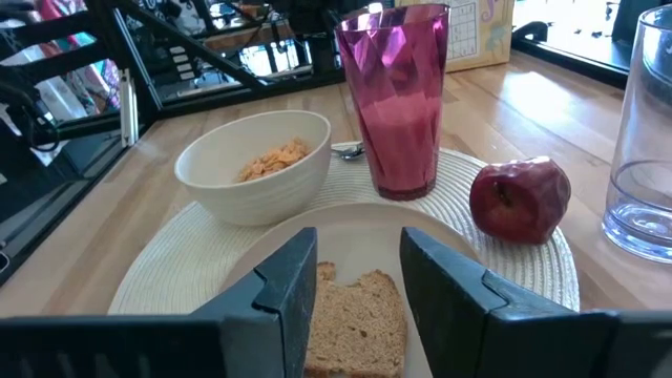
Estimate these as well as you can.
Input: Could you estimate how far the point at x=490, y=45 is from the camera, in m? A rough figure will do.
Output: 0.58 meters
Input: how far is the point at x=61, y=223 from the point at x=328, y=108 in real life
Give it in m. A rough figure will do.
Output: 0.40 meters
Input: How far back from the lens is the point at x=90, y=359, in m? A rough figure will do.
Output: 0.03 meters
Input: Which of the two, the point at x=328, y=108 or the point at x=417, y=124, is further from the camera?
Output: the point at x=328, y=108
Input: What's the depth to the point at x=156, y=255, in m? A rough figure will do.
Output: 0.32 meters
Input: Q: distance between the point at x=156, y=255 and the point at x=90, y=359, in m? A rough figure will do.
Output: 0.33 meters
